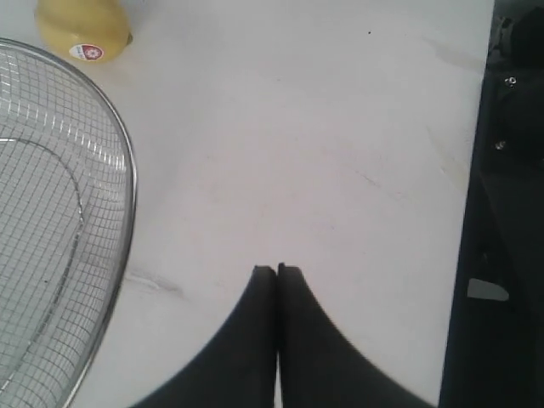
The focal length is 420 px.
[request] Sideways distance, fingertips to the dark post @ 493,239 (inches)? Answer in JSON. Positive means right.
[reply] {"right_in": 7.3}
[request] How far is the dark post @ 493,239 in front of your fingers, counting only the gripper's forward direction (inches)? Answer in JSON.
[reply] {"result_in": 8.6}
